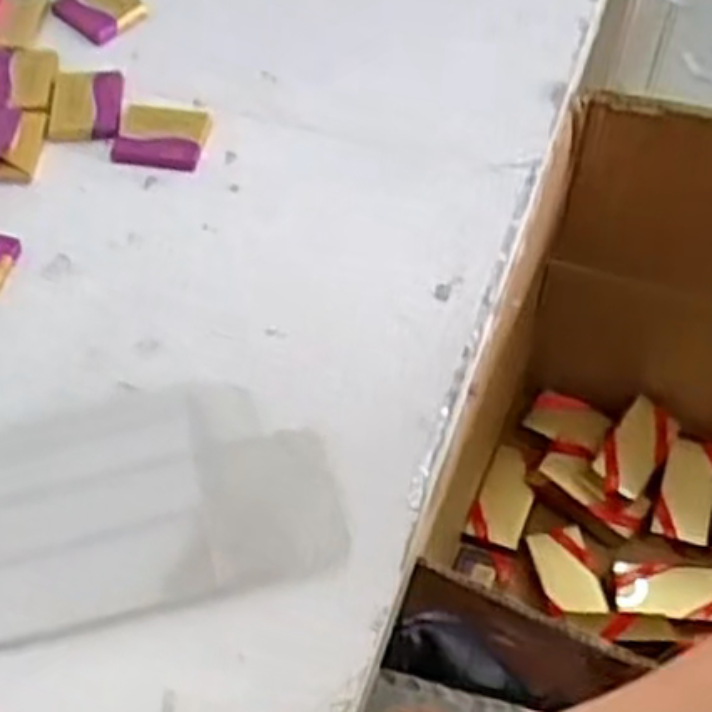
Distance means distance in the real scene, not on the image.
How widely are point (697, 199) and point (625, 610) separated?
399 mm

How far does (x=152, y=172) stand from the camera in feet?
1.614

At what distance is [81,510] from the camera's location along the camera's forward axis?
15.67 inches

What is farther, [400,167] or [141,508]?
[400,167]

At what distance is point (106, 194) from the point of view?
487 mm

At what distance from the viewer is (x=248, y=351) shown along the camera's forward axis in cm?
43.9

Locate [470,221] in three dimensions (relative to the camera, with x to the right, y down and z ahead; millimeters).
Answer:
(47, -56, 473)

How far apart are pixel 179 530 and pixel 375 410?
88mm

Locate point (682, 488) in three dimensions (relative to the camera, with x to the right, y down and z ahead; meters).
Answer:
(0.340, 0.140, 1.189)

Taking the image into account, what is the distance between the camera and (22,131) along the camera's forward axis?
50.2 centimetres

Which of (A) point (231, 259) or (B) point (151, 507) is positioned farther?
(A) point (231, 259)

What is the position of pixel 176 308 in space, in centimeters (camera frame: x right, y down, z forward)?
(-7.4, -2.0, 45.5)

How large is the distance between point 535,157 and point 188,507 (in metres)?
0.219

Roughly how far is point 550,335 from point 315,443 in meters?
0.826

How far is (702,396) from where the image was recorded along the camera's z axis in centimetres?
118.8

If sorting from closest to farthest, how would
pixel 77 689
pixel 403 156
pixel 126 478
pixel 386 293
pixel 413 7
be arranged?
pixel 77 689, pixel 126 478, pixel 386 293, pixel 403 156, pixel 413 7

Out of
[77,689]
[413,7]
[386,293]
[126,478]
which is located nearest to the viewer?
[77,689]

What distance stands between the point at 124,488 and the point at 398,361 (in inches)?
4.60

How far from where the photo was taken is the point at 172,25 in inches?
21.60

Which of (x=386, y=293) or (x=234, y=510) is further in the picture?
(x=386, y=293)

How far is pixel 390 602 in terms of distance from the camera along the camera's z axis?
37.8cm

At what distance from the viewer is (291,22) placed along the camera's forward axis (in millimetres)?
557

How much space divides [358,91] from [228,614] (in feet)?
0.864
